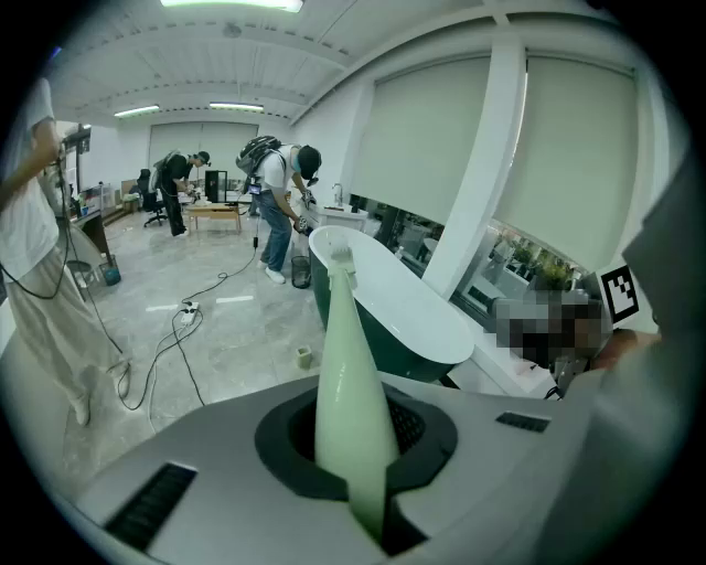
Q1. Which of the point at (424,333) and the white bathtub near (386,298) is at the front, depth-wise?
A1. The point at (424,333)

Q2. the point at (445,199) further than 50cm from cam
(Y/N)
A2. Y

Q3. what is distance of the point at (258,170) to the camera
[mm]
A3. Approx. 1108mm

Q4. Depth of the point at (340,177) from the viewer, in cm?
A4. Approx. 193.8cm

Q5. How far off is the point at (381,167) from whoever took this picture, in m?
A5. Approx. 1.567m

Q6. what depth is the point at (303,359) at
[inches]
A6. Approx. 37.8in

